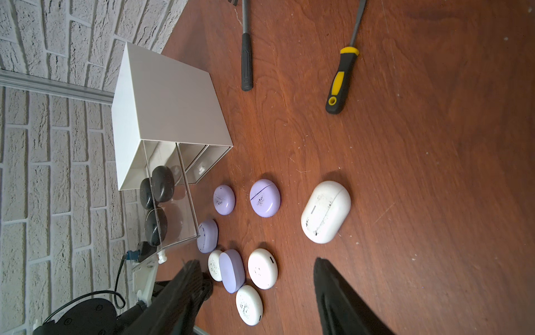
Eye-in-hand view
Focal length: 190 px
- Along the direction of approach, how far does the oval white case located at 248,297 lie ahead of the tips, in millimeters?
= 105
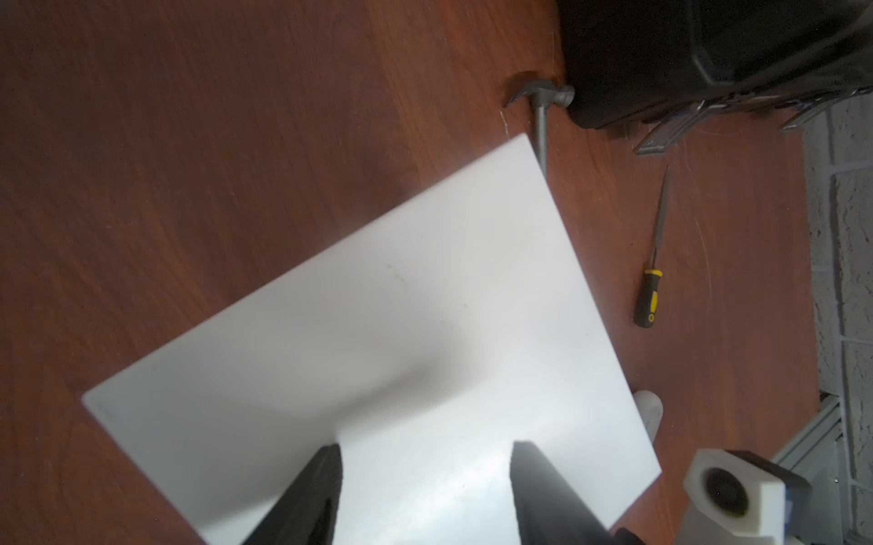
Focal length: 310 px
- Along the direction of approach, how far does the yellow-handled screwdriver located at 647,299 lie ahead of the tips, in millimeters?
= 229
